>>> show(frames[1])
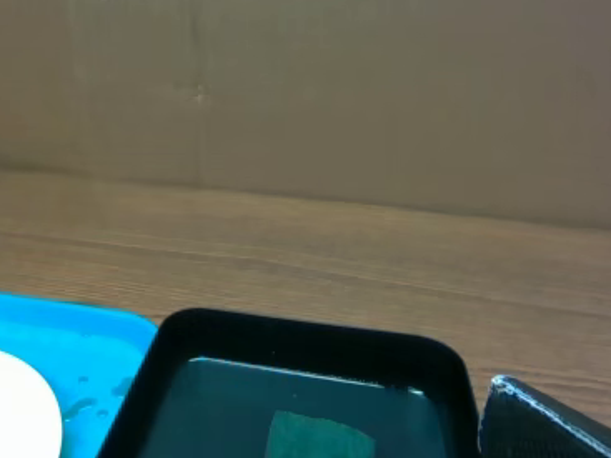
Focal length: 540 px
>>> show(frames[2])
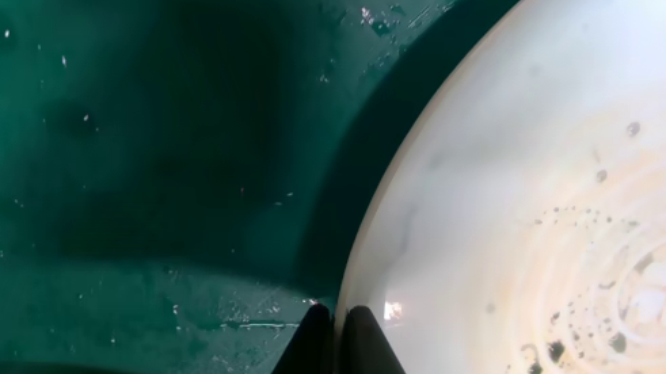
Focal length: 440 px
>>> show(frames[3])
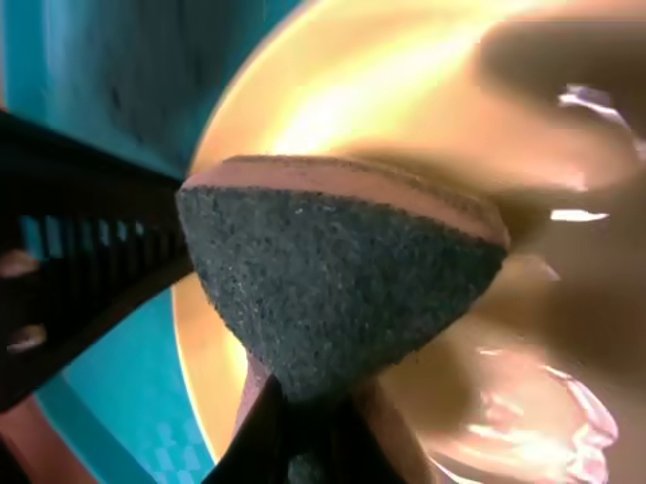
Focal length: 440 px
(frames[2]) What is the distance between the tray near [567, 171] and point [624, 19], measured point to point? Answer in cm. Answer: 3.7 centimeters.
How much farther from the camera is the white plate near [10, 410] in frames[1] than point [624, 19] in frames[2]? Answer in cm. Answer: 19.6 centimeters.
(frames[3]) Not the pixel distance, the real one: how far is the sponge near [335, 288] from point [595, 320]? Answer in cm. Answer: 6.1 centimeters.
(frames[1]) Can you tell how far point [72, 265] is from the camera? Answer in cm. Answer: 46.5 centimeters.
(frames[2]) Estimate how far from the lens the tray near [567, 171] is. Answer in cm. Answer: 10.9 centimeters.
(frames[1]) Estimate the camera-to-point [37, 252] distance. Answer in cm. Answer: 47.7 centimeters.
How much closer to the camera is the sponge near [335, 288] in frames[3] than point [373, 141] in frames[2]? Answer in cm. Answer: 2.5 centimeters.
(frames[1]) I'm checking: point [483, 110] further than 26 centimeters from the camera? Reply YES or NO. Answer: YES.
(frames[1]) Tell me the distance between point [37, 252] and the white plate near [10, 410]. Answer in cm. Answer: 21.7 centimeters.
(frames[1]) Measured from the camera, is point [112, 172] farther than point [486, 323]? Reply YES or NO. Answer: YES.
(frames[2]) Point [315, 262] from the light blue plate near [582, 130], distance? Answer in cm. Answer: 7.3 centimeters.
